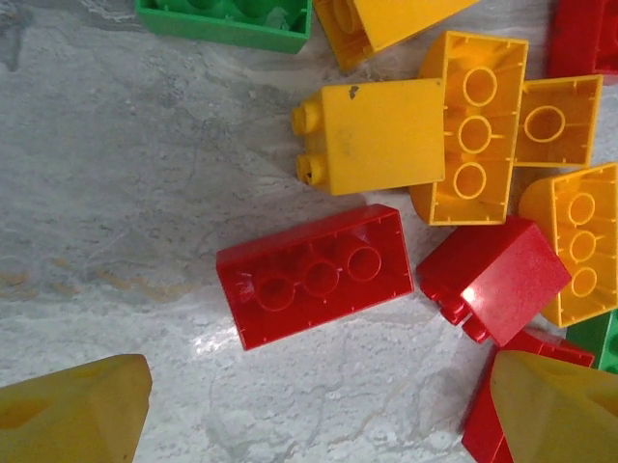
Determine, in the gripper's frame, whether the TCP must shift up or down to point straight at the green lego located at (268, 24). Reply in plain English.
To aim directly at the green lego located at (268, 24), the end effector must shift, in its own frame, up.
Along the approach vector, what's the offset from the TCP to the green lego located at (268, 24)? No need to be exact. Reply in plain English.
6 cm or so.
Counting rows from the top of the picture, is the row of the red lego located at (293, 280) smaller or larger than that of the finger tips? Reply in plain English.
The row number is smaller for the red lego located at (293, 280).
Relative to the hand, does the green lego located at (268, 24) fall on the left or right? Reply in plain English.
From what I can see, left.
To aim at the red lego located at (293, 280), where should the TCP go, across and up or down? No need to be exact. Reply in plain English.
That's 1 cm to the left and 0 cm up.
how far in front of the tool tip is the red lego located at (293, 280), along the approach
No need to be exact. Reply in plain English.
The red lego located at (293, 280) is 4 cm ahead.
